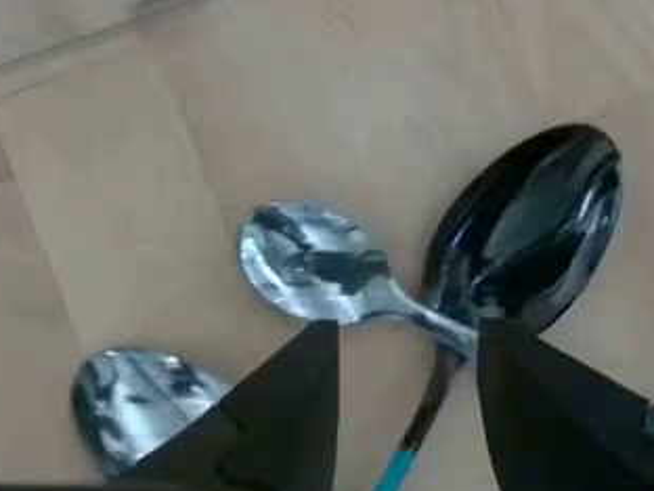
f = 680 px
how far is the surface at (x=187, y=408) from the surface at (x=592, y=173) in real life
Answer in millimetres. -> Looks like 117 millimetres.
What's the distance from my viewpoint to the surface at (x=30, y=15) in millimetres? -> It's 179 millimetres away.
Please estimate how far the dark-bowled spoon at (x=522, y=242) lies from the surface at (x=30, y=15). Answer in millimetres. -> Roughly 141 millimetres in a straight line.
